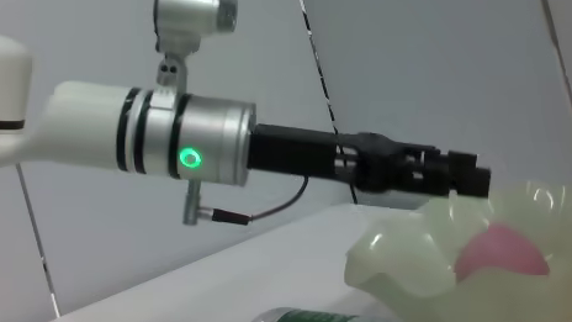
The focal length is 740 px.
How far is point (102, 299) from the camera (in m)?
0.863
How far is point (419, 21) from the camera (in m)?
0.791
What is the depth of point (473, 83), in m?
0.742
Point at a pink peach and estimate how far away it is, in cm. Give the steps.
Location: (501, 254)
Opposite edges: (460, 253), (536, 248)
Apparent size = √((536 − 460)² + (253 − 248)²) = 76 px
Physical size ≈ 5.2 cm
Distance = focal length × physical size / apparent size = 740 × 5.2 / 76 = 50.6 cm
